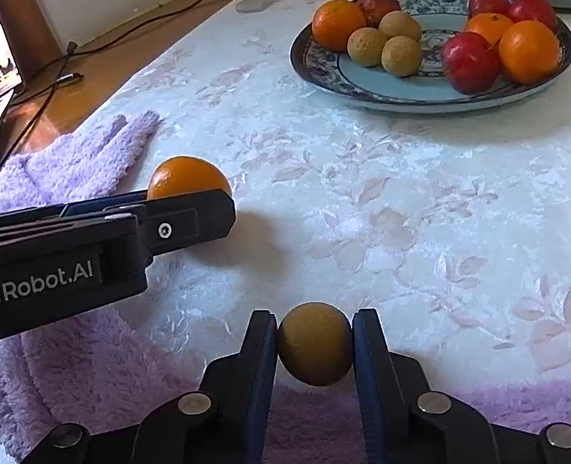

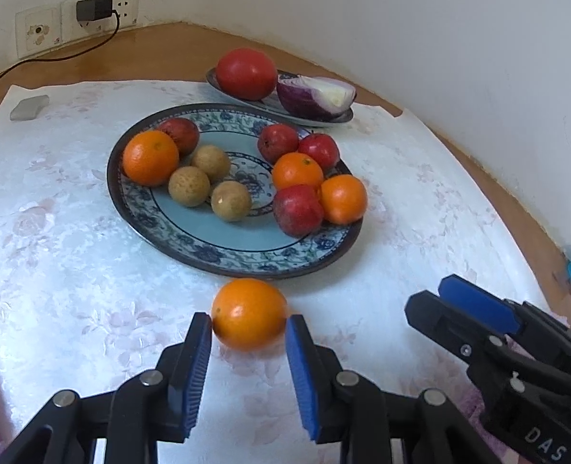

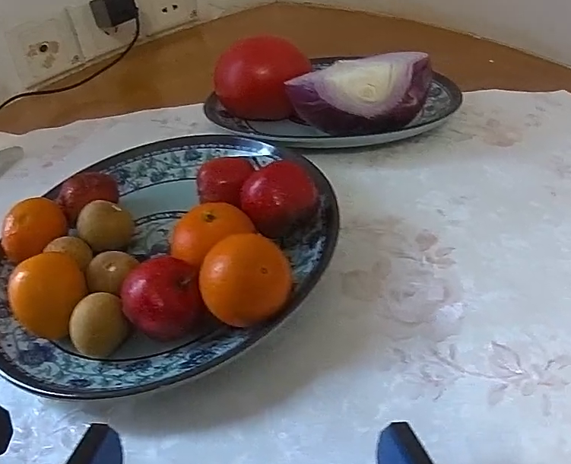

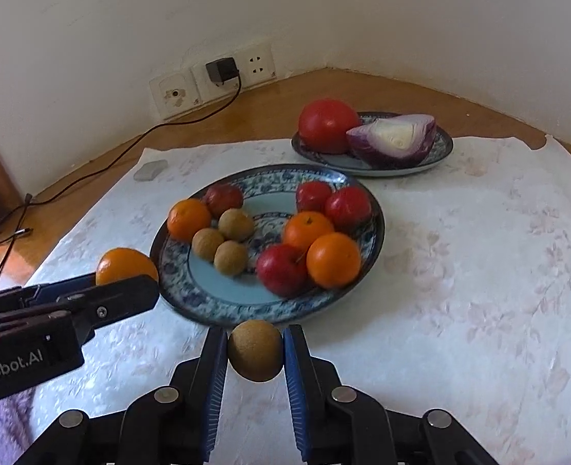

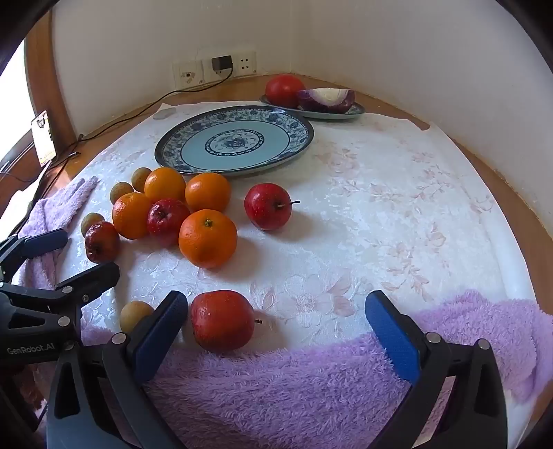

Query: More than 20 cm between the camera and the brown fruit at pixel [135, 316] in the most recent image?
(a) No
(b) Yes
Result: (a) No
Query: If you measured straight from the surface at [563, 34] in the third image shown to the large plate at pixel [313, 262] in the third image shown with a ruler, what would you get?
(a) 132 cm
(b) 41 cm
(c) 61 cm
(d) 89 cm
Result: (b) 41 cm
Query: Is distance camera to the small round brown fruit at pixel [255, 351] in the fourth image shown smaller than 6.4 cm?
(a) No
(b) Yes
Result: (a) No
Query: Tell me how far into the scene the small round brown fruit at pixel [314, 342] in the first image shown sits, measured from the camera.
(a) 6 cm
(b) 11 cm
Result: (b) 11 cm
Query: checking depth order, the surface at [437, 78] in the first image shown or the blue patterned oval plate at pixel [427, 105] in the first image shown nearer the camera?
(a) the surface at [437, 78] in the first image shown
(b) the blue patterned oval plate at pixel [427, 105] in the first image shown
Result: (b) the blue patterned oval plate at pixel [427, 105] in the first image shown
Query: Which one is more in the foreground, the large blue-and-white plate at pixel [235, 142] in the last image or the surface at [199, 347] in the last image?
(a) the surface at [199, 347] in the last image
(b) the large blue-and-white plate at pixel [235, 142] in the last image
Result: (a) the surface at [199, 347] in the last image
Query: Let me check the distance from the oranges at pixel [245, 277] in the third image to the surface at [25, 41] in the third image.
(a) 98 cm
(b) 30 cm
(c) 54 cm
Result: (c) 54 cm
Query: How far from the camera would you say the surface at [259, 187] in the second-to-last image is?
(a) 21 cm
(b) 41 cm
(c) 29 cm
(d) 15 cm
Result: (c) 29 cm
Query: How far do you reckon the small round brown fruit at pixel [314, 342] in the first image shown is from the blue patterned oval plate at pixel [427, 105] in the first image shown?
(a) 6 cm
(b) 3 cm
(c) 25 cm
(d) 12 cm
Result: (d) 12 cm
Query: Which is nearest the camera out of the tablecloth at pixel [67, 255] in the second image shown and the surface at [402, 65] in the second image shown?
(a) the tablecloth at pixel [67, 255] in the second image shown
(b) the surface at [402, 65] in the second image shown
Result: (a) the tablecloth at pixel [67, 255] in the second image shown
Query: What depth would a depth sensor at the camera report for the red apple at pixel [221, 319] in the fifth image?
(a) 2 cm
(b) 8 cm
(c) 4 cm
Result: (b) 8 cm
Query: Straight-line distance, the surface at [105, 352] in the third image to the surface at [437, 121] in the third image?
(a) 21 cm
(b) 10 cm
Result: (a) 21 cm
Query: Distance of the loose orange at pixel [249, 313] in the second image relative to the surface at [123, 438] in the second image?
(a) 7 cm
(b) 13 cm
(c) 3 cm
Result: (a) 7 cm
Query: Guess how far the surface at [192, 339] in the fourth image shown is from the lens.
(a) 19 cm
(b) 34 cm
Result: (a) 19 cm
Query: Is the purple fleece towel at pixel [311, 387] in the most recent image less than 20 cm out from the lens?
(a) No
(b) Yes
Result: (b) Yes
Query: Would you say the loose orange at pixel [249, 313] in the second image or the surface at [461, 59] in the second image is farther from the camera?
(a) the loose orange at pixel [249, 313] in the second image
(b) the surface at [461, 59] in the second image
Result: (b) the surface at [461, 59] in the second image
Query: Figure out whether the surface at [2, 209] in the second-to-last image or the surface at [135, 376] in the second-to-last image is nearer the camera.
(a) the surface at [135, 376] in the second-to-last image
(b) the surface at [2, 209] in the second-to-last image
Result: (a) the surface at [135, 376] in the second-to-last image
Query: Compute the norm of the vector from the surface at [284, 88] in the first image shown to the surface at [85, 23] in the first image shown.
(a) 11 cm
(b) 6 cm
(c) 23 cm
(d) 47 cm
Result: (d) 47 cm
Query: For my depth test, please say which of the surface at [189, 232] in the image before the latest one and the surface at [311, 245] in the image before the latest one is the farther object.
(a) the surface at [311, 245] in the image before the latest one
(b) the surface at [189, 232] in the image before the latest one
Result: (b) the surface at [189, 232] in the image before the latest one
